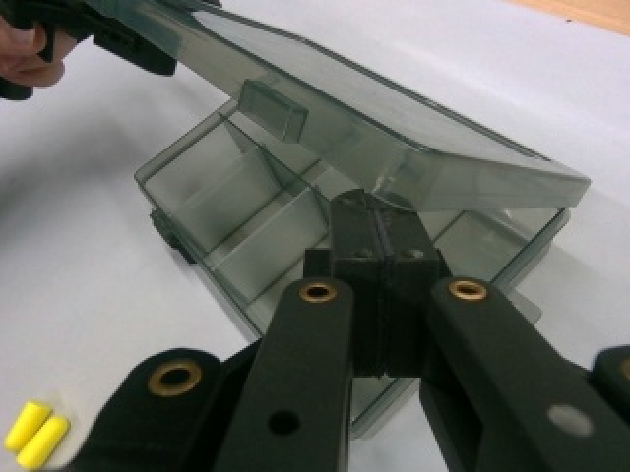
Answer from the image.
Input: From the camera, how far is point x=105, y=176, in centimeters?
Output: 33.8
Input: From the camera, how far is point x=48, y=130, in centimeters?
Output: 39.8
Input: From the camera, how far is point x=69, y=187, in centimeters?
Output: 34.3
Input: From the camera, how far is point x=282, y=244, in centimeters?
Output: 22.7
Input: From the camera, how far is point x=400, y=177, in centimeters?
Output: 9.2
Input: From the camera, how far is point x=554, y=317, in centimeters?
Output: 18.8
